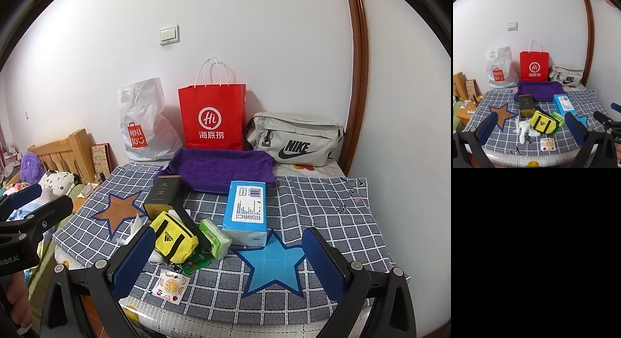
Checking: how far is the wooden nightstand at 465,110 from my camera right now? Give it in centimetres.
51.2 cm
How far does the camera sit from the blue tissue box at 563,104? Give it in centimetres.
40.6 cm
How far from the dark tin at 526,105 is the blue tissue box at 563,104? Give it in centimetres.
20.1 cm
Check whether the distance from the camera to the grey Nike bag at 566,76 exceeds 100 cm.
no
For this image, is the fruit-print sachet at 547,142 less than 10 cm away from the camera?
no
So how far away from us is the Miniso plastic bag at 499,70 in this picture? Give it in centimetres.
51.5 cm
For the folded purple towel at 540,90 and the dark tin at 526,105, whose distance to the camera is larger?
the folded purple towel
